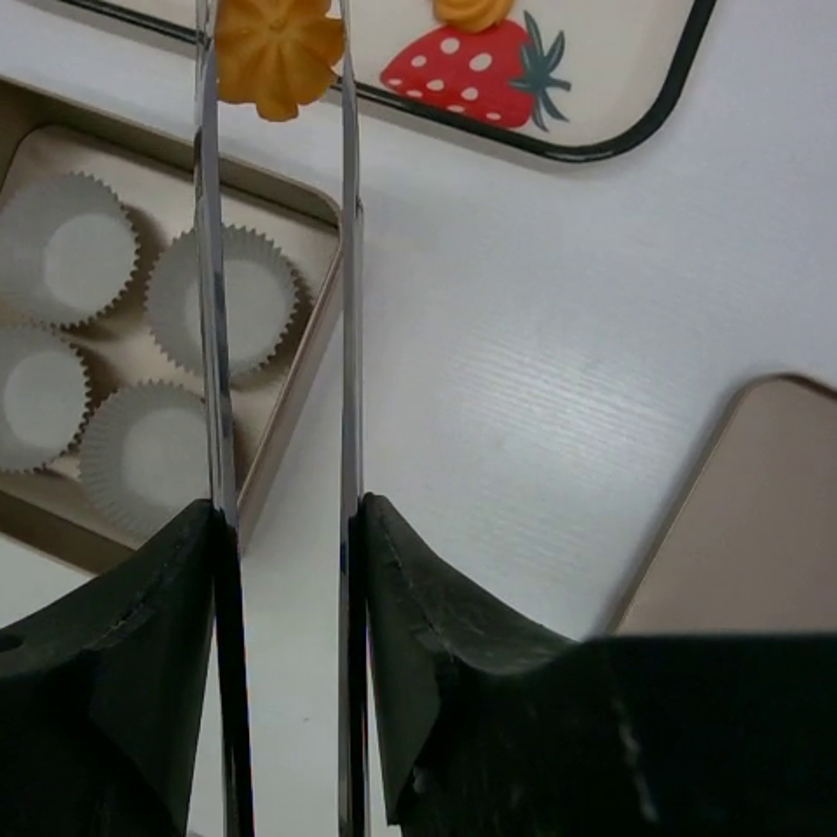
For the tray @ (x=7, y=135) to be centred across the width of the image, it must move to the right.
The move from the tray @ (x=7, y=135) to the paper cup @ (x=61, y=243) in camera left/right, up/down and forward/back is 23 millimeters to the right, 50 millimeters down and 8 millimeters forward.
